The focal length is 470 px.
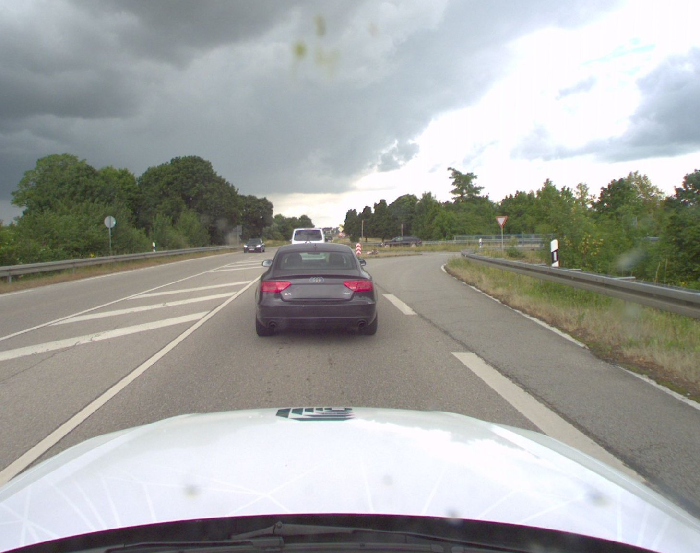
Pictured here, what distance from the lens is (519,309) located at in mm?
9402

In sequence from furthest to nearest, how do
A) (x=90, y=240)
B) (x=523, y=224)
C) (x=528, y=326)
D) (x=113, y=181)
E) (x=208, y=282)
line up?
(x=523, y=224), (x=113, y=181), (x=90, y=240), (x=208, y=282), (x=528, y=326)

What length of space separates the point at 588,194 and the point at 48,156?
260ft

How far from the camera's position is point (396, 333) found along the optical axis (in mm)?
7303

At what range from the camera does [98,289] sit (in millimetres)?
13536

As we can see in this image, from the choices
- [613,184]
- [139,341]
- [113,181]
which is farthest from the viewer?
[613,184]

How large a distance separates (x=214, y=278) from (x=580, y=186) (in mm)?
71972

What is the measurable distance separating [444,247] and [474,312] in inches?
1459

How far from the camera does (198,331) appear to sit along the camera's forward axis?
741cm

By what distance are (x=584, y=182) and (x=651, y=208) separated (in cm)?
1120

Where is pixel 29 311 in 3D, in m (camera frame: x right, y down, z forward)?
(-6.91, 0.75, 9.49)

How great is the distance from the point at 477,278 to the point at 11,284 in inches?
571

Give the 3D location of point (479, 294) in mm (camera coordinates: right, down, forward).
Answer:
(3122, 389, 11974)

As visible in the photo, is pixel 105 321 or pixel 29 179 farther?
pixel 29 179

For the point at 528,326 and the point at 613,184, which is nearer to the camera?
the point at 528,326

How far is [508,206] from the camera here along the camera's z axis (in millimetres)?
80151

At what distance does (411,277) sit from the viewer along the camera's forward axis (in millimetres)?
17107

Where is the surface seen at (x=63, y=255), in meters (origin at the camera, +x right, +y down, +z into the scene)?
(-12.76, -0.89, 19.50)

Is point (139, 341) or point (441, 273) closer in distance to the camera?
point (139, 341)

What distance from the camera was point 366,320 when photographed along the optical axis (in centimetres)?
629

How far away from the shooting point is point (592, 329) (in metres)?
7.05

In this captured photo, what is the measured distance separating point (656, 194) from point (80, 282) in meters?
74.2

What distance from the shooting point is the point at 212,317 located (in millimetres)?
8629
